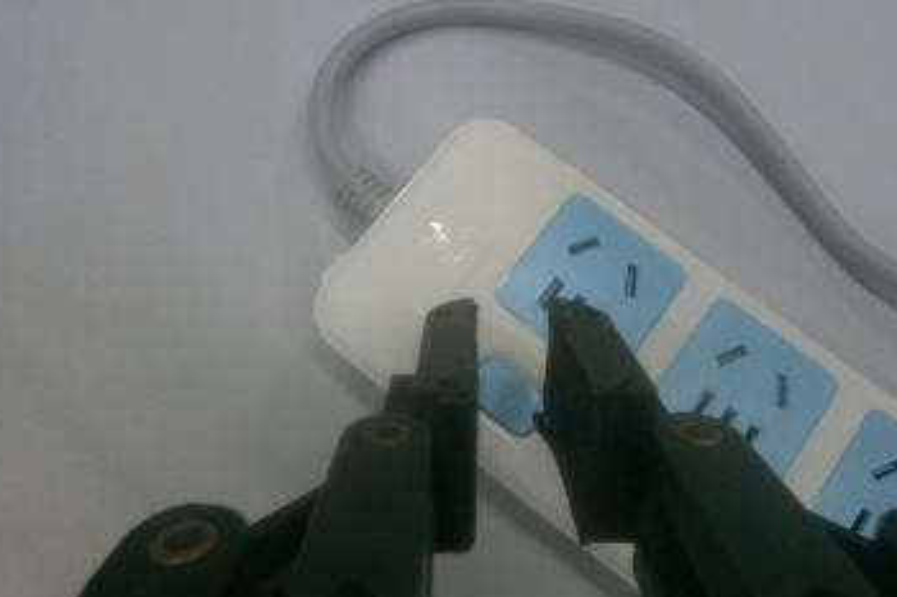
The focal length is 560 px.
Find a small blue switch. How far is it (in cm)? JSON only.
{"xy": [511, 393], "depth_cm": 12.5}
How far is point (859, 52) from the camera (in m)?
0.178
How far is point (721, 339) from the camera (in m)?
0.128
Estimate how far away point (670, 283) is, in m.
0.131
